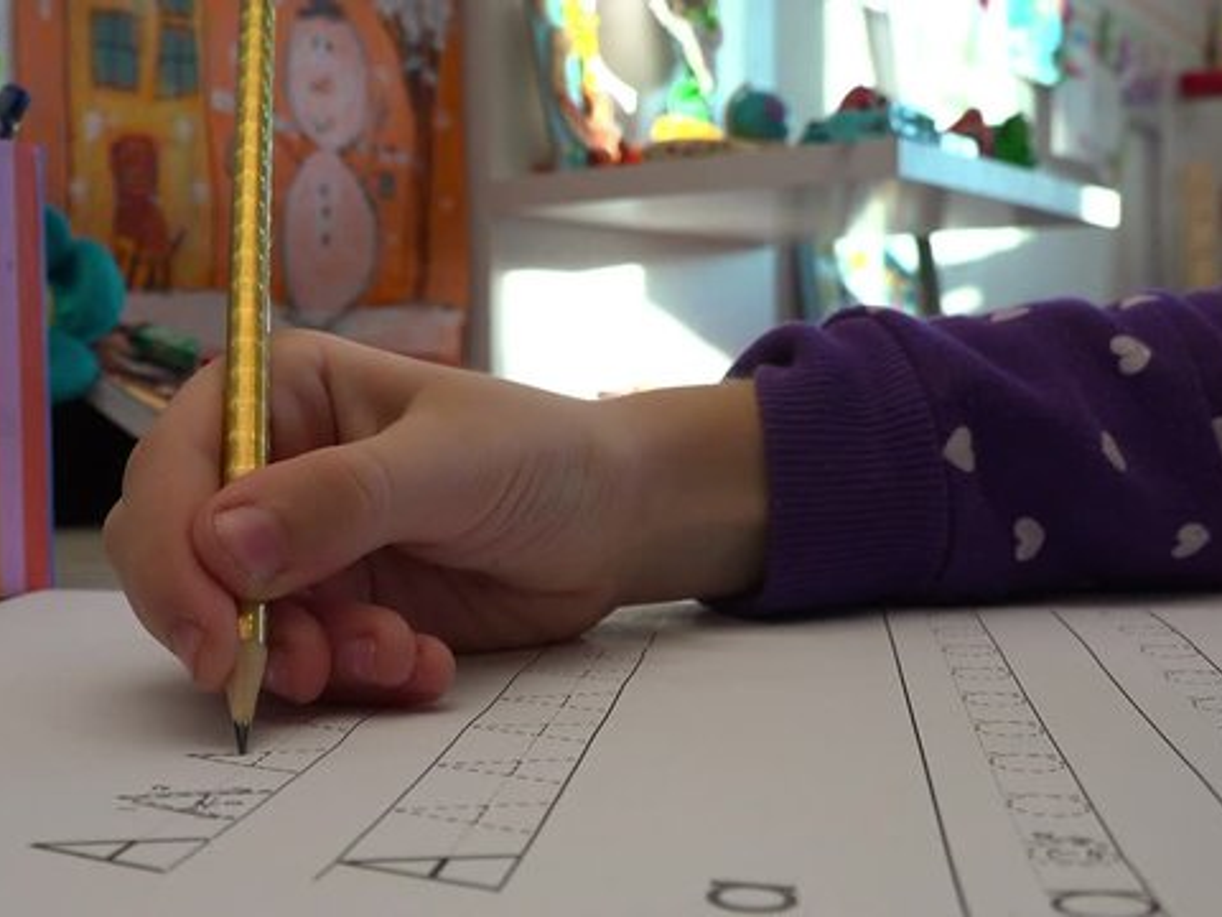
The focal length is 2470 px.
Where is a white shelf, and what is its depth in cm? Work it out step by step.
Position in the image: (805, 192)
Opposite edges: (490, 197), (1116, 192)
Span in pixels = sqrt((1116 - 490)^2 + (197 - 192)^2) = 626 px
True span ≈ 50.0 cm
Distance = focal length * true span / span in pixels = 2470 * 50.0 / 626 = 197.3 cm
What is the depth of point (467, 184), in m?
2.013
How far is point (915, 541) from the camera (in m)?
1.165
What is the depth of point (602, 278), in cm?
213.4
